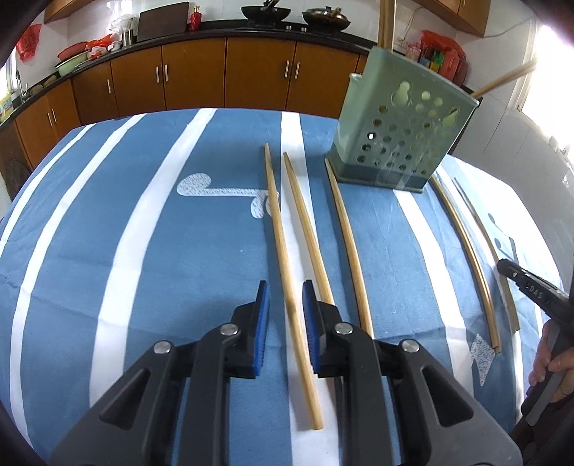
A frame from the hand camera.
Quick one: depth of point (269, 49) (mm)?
865mm

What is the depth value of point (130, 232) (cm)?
14.6cm

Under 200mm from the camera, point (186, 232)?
yep

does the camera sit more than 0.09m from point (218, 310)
yep

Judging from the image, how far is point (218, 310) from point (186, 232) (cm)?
6.6cm

